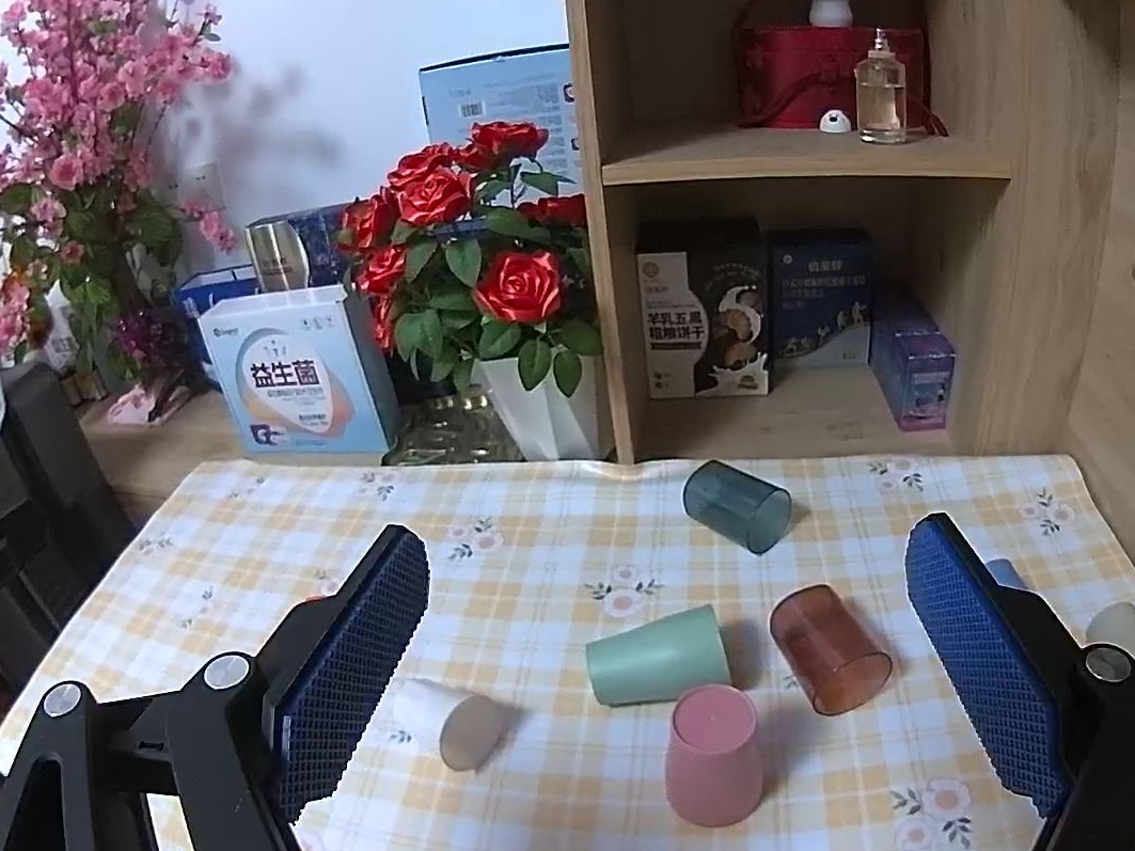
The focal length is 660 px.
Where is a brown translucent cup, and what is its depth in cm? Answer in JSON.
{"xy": [830, 649], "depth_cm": 44.3}
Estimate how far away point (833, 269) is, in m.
0.926
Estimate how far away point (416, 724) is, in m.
0.414
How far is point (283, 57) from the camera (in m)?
0.890
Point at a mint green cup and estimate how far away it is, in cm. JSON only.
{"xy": [657, 655], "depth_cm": 46.1}
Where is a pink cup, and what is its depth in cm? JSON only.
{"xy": [712, 756], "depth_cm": 33.8}
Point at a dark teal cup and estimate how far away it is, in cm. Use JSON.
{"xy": [739, 505], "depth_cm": 61.6}
